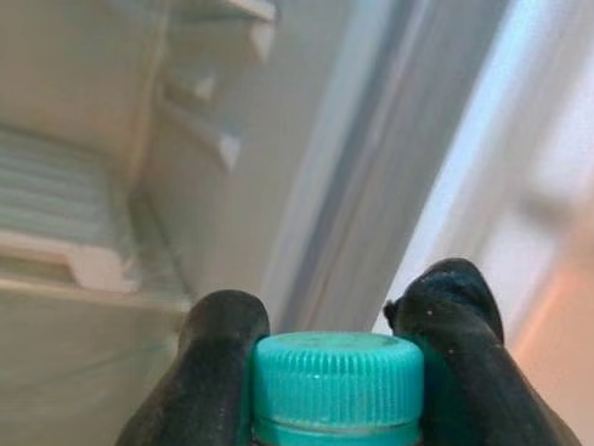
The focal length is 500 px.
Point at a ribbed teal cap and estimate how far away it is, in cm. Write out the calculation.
Pixel: (337, 394)
Edge pixels: (254, 392), (422, 397)
Apparent span = √((422 - 254)² + (397 - 392)²) = 168 px
Physical span ≈ 2.6 cm
Depth = focal length × physical span / apparent span = 500 × 2.6 / 168 = 7.7 cm
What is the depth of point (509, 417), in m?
0.06
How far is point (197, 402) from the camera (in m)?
0.06
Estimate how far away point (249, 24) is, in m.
0.28
